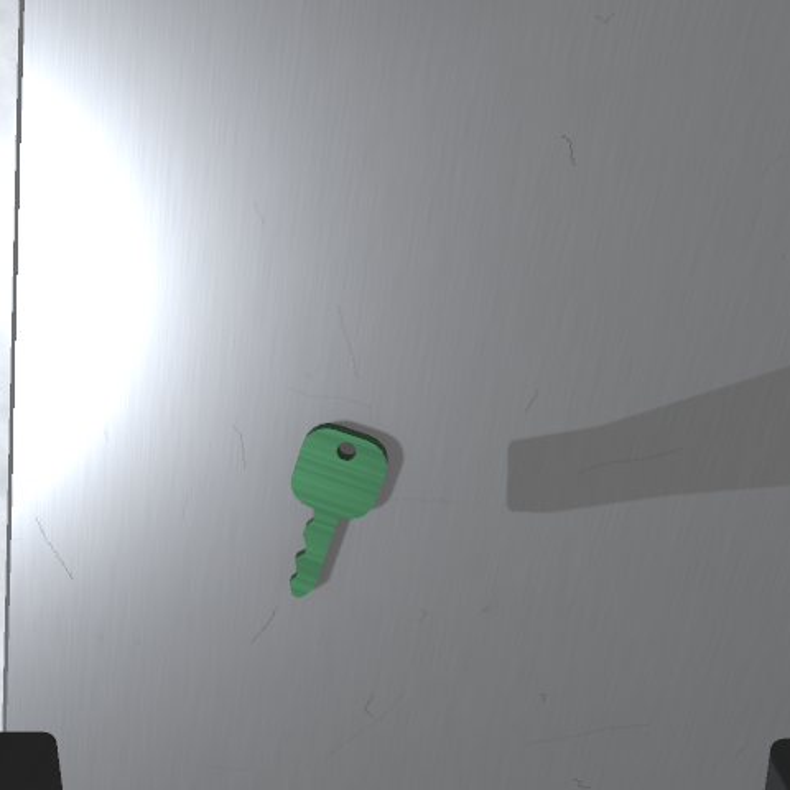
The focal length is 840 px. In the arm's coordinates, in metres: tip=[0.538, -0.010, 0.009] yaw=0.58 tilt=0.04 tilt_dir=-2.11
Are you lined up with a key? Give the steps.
Key: pixel (333, 491)
Going straight down, the gripper lands at: (426, 530)
Error right in the picture ≈ -0.019 m
Error up in the picture ≈ 0.010 m
Picture right, in the arm's axes = (cos(yaw), sin(yaw)) = (cos(0.58), sin(0.58)) = (0.836, 0.548)
Picture up, in the arm's axes = (-sin(yaw), cos(yaw)) = (-0.548, 0.836)
Move = error right * picture right + error up * picture up = -0.019 * (0.836, 0.548) + 0.010 * (-0.548, 0.836) = (-0.021, -0.002) m
Goal = tip + move = (0.538, -0.010) + (-0.021, -0.002) = (0.517, -0.012) m
Length of the move = sqrt((-0.021)^2 + (-0.002)^2) = 0.021 m
Lined up (within 0.02 m)? 0.021 >= 0.02, so no
